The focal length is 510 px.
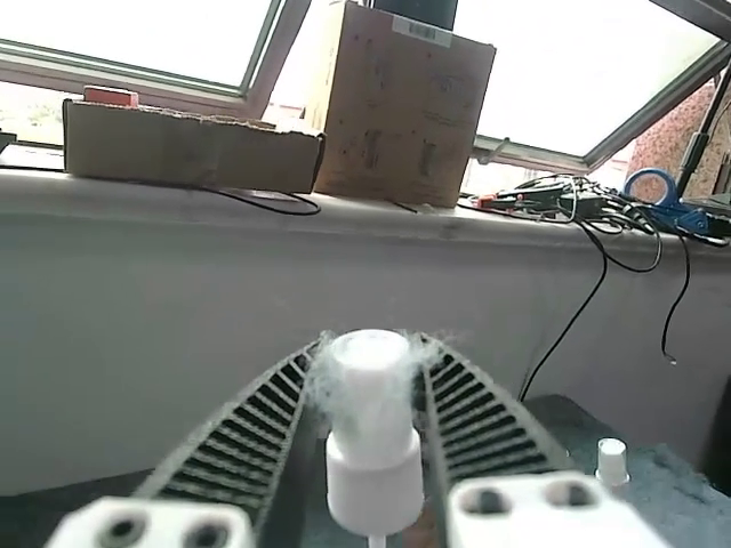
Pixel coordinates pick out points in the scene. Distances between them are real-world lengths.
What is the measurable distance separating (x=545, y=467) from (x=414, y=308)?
0.54 meters

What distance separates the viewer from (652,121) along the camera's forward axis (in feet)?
3.41

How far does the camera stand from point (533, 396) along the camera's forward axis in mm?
781

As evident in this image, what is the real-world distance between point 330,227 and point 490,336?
11.51 inches

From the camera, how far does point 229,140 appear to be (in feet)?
1.50

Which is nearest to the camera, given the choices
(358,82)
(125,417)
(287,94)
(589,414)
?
(125,417)

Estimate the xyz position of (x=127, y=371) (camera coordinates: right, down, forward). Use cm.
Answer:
(-22.2, 9.3, 48.2)

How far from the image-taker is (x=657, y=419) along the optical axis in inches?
37.98

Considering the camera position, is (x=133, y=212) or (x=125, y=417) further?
(x=125, y=417)

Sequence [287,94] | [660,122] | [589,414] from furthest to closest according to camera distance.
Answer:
[660,122], [589,414], [287,94]

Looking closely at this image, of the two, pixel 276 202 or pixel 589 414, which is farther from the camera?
pixel 589 414

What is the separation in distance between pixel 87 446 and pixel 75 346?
10.1cm

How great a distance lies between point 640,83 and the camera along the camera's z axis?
1.00 metres

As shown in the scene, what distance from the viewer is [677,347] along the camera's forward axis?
93.2cm

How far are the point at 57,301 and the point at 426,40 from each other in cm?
45.8

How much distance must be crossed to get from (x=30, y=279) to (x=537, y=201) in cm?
66.1

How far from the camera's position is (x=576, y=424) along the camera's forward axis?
30.60 inches

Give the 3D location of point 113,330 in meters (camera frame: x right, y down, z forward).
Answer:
(-0.228, 0.053, 0.468)

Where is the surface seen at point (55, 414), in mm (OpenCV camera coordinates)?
(-278, 128, 464)

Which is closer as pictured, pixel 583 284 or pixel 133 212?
pixel 133 212

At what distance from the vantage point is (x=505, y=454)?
0.09 meters

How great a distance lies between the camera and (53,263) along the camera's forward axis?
1.415 feet

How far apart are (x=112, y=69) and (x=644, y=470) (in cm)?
85.1
